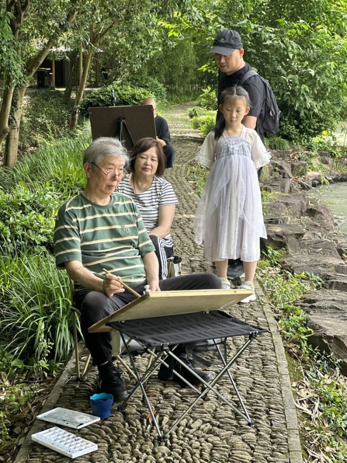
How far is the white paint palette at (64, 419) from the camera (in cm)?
327.9
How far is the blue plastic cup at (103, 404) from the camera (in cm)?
333.2
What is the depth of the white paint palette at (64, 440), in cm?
304.9
